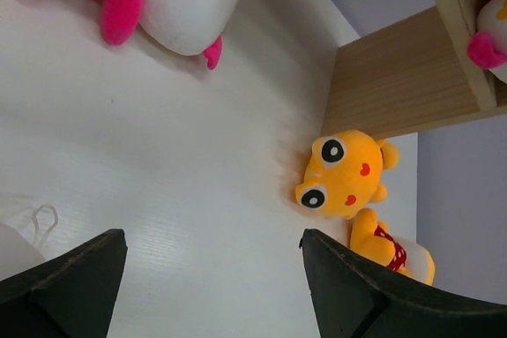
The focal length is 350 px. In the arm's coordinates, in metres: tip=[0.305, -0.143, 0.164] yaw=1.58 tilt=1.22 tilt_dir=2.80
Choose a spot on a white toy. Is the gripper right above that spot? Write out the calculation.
White toy: pixel (488, 43)
Going straight down, the gripper lands at: (80, 247)
Error right in the image ≈ 0.239 m
Error up in the image ≈ 0.167 m
Image right, in the arm's axes = (cos(yaw), sin(yaw)) = (cos(1.58), sin(1.58)) = (-0.009, 1.000)
Image up, in the arm's axes = (-sin(yaw), cos(yaw)) = (-1.000, -0.009)
Move = error right · image right + error up · image up = 0.239 · (-0.009, 1.000) + 0.167 · (-1.000, -0.009) = (-0.169, 0.237) m
Target = tip + move = (0.305, -0.143) + (-0.169, 0.237) = (0.136, 0.094) m
Distance to move = √((-0.169)² + 0.237²) = 0.291 m
Lined up (within 0.02 m)? 0.291 ≥ 0.02, so no
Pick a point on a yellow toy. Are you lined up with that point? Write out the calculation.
Yellow toy: pixel (349, 161)
Going straight down, the gripper lands at: (80, 247)
Error right in the image ≈ 0.277 m
Error up in the image ≈ 0.105 m
Image right, in the arm's axes = (cos(yaw), sin(yaw)) = (cos(1.58), sin(1.58)) = (-0.009, 1.000)
Image up, in the arm's axes = (-sin(yaw), cos(yaw)) = (-1.000, -0.009)
Move = error right · image right + error up · image up = 0.277 · (-0.009, 1.000) + 0.105 · (-1.000, -0.009) = (-0.107, 0.276) m
Target = tip + move = (0.305, -0.143) + (-0.107, 0.276) = (0.198, 0.133) m
Distance to move = √((-0.107)² + 0.276²) = 0.296 m
Lined up (within 0.02 m)? 0.296 ≥ 0.02, so no
